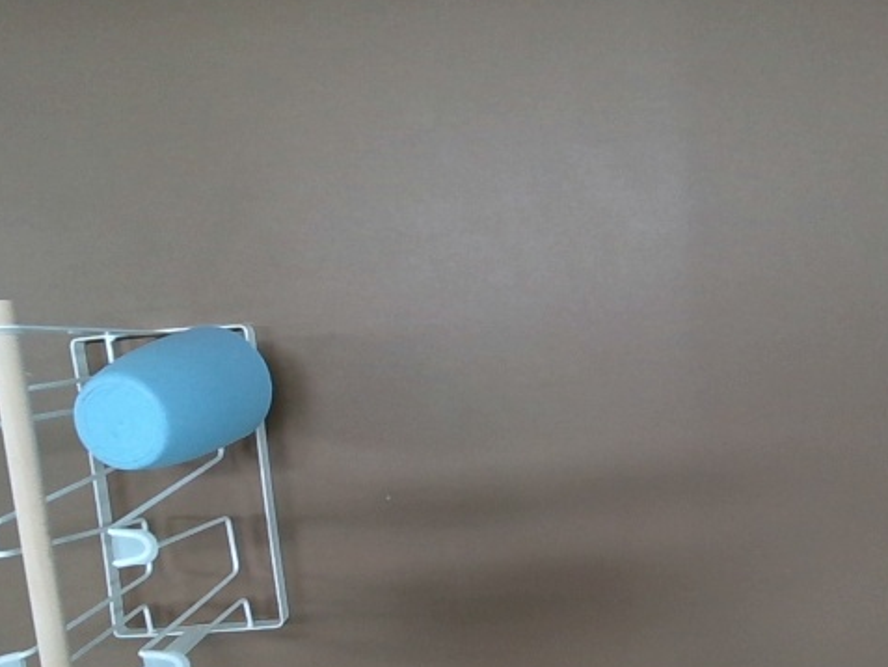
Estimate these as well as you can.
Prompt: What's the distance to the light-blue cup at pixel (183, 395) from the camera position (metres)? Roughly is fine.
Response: 0.40

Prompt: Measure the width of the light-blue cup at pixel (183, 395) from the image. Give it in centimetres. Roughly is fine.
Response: 7

